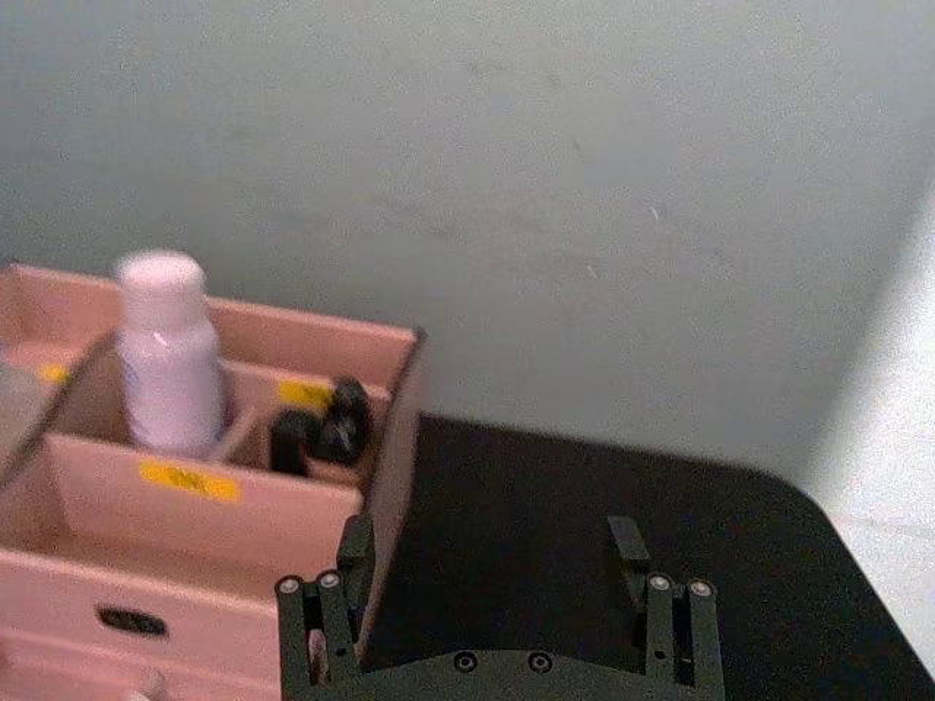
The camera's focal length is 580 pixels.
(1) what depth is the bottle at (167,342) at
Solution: 0.262 meters.
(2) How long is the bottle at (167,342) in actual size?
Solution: 0.101 meters.
